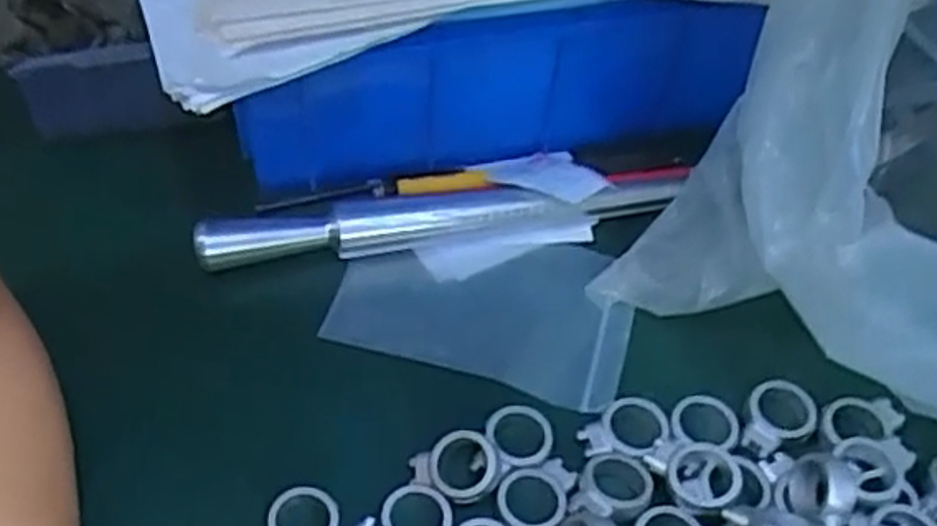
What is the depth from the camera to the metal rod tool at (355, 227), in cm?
41.4
